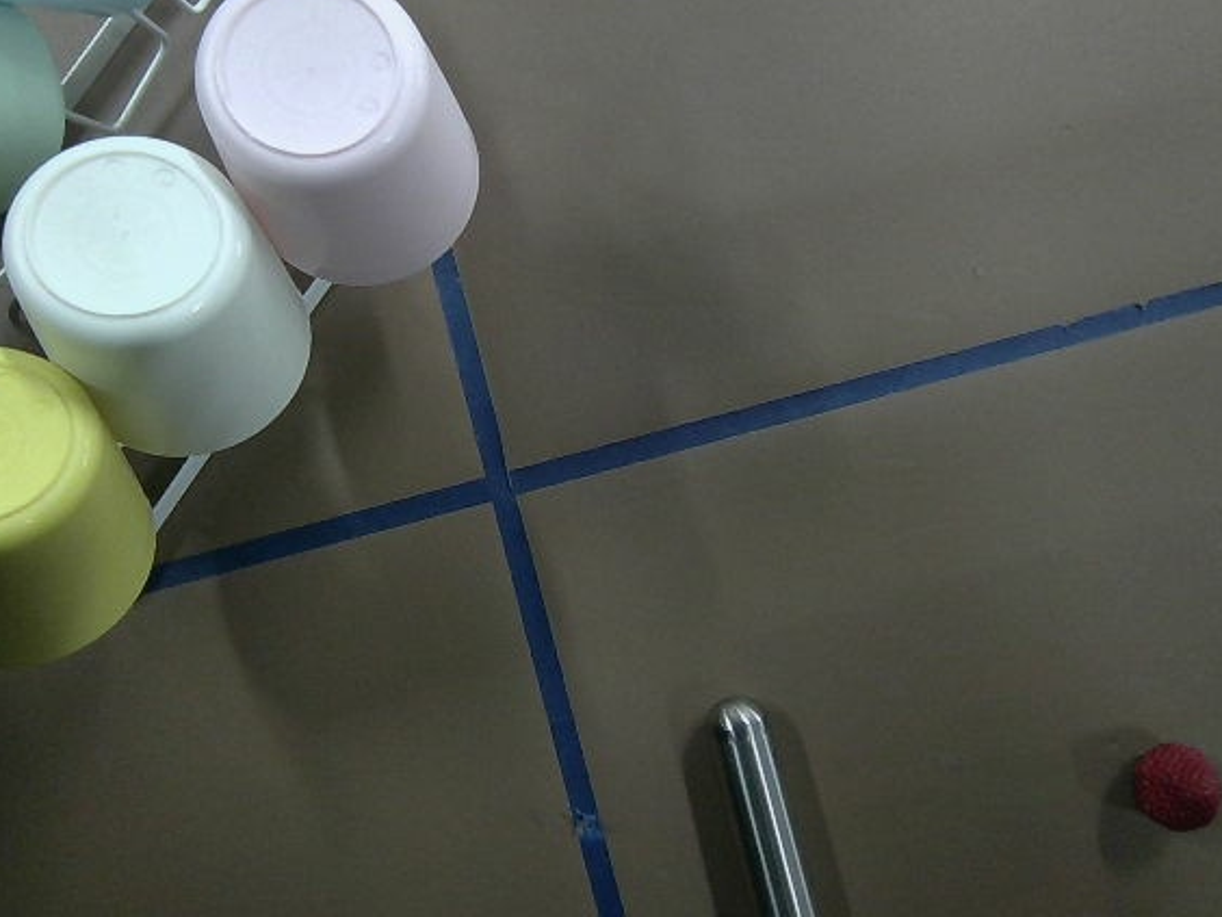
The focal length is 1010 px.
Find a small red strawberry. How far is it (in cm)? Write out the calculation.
Position in the image: (1175, 777)
Edges: (1179, 744), (1179, 829)
Apparent size = 829 - 744 = 85 px
Real size ≈ 3.0 cm
Distance = focal length × real size / apparent size = 1010 × 3.0 / 85 = 35.6 cm
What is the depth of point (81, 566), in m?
0.27
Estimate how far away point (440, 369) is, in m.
0.40
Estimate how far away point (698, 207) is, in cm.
40.2
